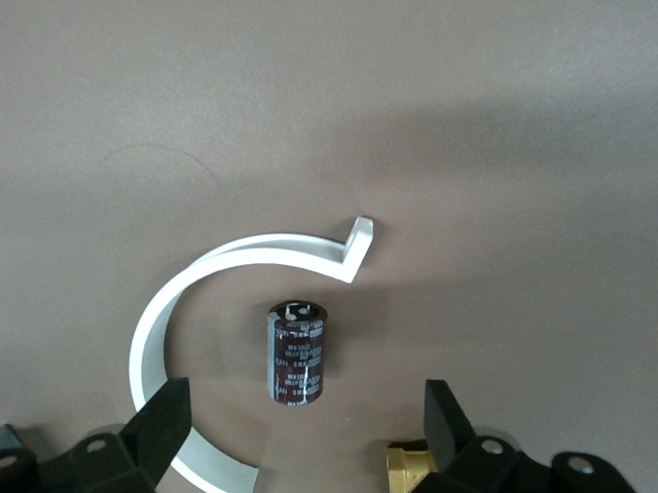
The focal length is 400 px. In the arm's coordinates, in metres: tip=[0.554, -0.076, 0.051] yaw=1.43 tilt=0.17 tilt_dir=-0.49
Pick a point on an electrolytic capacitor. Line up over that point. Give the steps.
Electrolytic capacitor: pixel (296, 353)
Spot straight below the gripper: (315, 361)
Offset right in the image ≈ -0.008 m
Offset up in the image ≈ 0.006 m
Image right, in the arm's axes = (cos(yaw), sin(yaw)) = (cos(1.43), sin(1.43)) = (0.140, 0.990)
Image up, in the arm's axes = (-sin(yaw), cos(yaw)) = (-0.990, 0.140)
Move = offset right * image right + offset up * image up = -0.008 * (0.140, 0.990) + 0.006 * (-0.990, 0.140) = (-0.007, -0.007) m
Goal = tip + move = (0.554, -0.076) + (-0.007, -0.007) = (0.547, -0.083) m
Distance to move = sqrt((-0.007)^2 + (-0.007)^2) = 0.010 m
Lined up before the move (within 0.02 m)? 0.010 < 0.02, so yes
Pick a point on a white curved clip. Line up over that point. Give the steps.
White curved clip: pixel (258, 252)
Spot straight below the gripper: (315, 361)
Offset right in the image ≈ -0.024 m
Offset up in the image ≈ 0.056 m
Image right, in the arm's axes = (cos(yaw), sin(yaw)) = (cos(1.43), sin(1.43)) = (0.140, 0.990)
Image up, in the arm's axes = (-sin(yaw), cos(yaw)) = (-0.990, 0.140)
Move = offset right * image right + offset up * image up = -0.024 * (0.140, 0.990) + 0.056 * (-0.990, 0.140) = (-0.059, -0.016) m
Goal = tip + move = (0.554, -0.076) + (-0.059, -0.016) = (0.495, -0.092) m
Distance to move = sqrt((-0.059)^2 + (-0.016)^2) = 0.061 m
Lined up before the move (within 0.02 m)? 0.061 >= 0.02, so no
